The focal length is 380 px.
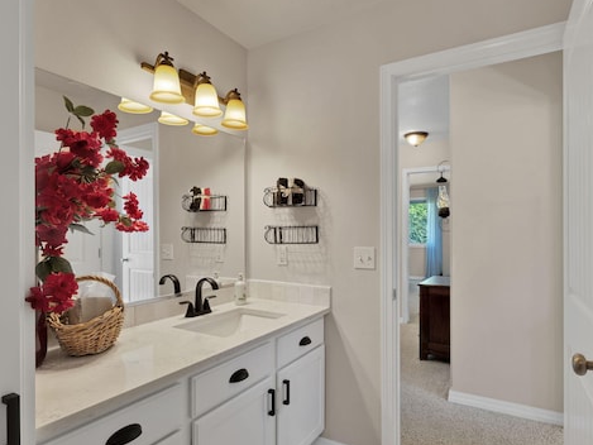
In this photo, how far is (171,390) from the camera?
1.26 m

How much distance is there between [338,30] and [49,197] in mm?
1750

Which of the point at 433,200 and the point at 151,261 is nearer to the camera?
the point at 151,261

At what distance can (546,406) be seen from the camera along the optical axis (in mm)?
2522

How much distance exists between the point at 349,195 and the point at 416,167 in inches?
134

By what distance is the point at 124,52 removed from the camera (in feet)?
5.58

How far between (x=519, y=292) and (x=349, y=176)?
153 cm

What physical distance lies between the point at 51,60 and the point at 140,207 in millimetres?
700

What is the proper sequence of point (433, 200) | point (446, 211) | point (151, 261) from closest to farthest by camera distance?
point (151, 261), point (446, 211), point (433, 200)

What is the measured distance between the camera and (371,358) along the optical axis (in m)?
2.06

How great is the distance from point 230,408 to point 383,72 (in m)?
1.76

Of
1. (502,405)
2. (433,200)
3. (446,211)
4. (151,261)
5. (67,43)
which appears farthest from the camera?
(433,200)

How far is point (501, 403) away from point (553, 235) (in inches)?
48.3

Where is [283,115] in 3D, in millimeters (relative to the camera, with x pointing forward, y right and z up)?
(2332, -76, 668)

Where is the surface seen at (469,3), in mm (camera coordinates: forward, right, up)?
(1780, 836, 1059)

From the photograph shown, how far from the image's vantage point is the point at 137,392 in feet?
3.69

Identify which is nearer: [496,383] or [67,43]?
[67,43]

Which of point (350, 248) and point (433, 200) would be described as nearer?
point (350, 248)

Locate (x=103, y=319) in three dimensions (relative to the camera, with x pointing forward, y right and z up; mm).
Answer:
(1362, -688, -343)

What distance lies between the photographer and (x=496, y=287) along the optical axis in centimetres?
270

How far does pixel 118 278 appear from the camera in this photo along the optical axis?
169 centimetres

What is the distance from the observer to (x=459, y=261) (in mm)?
2843

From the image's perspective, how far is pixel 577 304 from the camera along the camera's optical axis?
130cm
